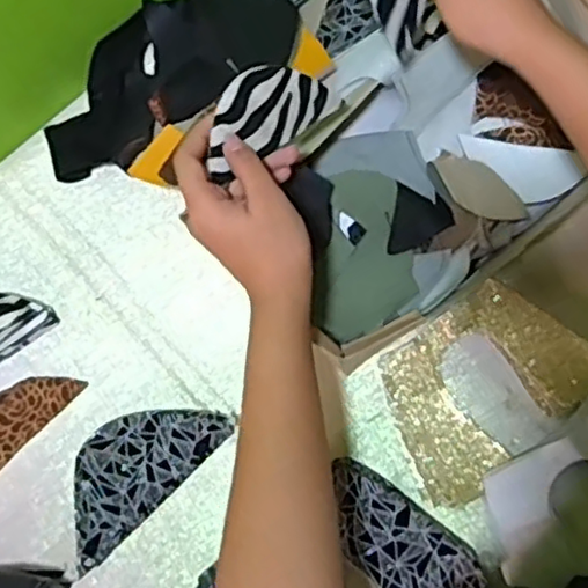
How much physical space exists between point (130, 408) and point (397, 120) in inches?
12.35

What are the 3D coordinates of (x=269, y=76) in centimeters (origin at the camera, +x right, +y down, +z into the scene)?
(-1.6, -14.1, 48.3)

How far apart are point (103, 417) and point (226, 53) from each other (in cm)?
30.8

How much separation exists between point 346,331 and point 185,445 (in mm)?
154

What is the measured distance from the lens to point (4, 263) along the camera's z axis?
0.638 meters

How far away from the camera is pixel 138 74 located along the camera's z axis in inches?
25.60

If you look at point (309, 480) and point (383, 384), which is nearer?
point (309, 480)

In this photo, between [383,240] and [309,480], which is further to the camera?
[383,240]

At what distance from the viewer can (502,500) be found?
0.557 m

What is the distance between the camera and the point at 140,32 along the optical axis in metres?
0.646

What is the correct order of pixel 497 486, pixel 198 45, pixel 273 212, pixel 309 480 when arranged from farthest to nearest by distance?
1. pixel 198 45
2. pixel 497 486
3. pixel 273 212
4. pixel 309 480

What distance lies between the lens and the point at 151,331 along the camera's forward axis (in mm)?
626

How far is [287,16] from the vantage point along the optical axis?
0.607 m

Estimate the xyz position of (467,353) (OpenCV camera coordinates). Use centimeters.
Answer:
(14.1, 4.8, 59.3)

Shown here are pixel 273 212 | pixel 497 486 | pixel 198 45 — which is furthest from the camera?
pixel 198 45

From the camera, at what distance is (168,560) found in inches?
23.00

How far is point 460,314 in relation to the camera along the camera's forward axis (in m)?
0.591

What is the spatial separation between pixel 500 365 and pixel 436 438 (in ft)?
0.258

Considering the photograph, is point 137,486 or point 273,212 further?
point 137,486

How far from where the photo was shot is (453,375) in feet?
1.941

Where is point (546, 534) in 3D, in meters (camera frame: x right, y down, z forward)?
(0.191, 0.182, 0.547)

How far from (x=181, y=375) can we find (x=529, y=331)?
0.933 feet

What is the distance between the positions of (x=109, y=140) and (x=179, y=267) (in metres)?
0.125
